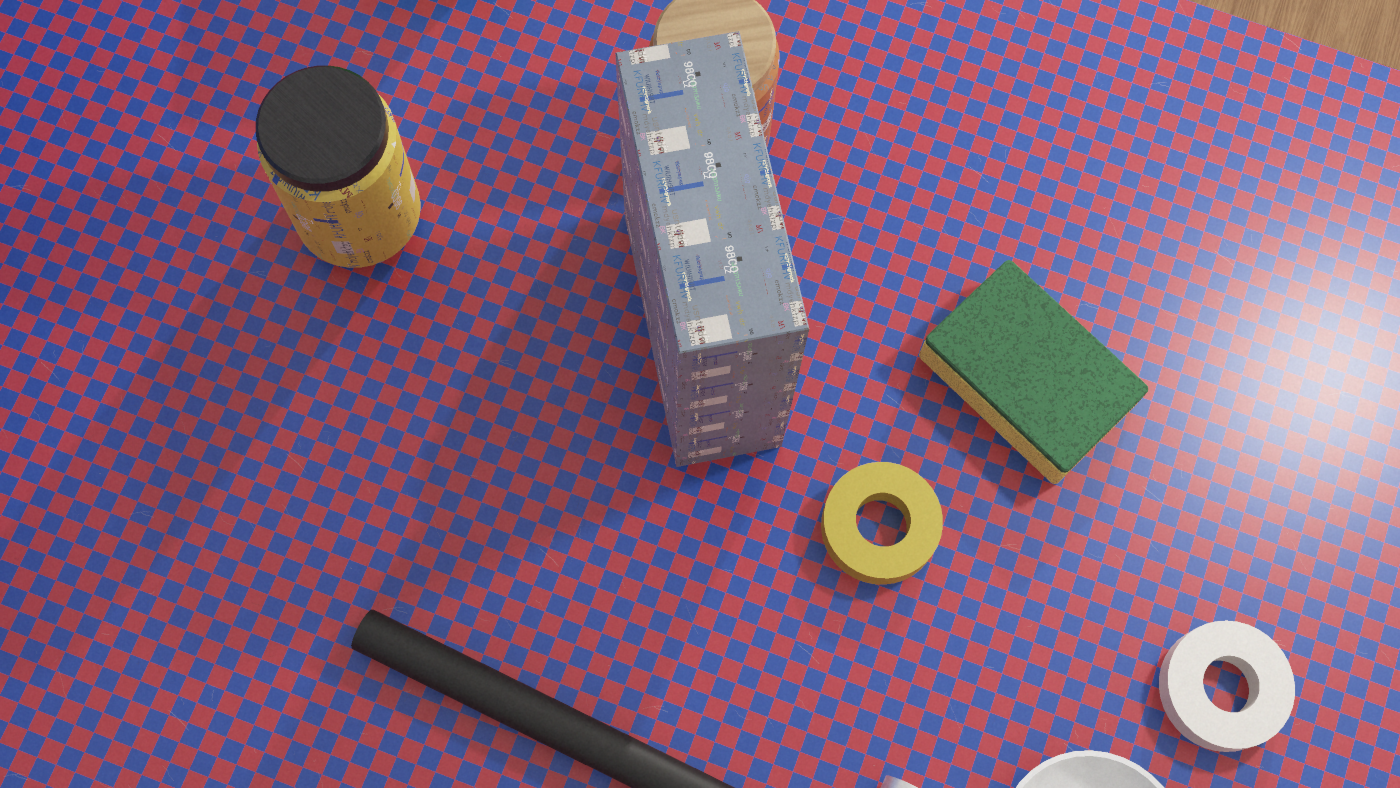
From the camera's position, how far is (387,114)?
0.980m

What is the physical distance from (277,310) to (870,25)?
415 mm

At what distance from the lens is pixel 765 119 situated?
103.5cm

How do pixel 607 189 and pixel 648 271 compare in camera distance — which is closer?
pixel 648 271

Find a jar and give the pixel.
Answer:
(338, 165)

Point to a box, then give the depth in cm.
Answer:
[709,247], 84.7 cm

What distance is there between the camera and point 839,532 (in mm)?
1007

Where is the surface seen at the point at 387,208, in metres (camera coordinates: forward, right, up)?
(1.009, -0.180, 0.107)

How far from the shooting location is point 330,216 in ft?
3.237

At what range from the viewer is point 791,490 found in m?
1.033

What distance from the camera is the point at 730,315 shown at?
83.7 cm

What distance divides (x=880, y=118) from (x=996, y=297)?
0.490 ft

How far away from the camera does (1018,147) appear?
1.101m

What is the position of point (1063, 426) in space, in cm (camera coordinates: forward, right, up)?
(101.3, 21.0, -1.9)

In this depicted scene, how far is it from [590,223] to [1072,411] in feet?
1.028

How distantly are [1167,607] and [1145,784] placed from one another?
10.8 cm

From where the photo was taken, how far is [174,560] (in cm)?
101.4

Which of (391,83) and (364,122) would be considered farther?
(391,83)

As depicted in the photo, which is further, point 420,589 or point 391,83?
point 391,83
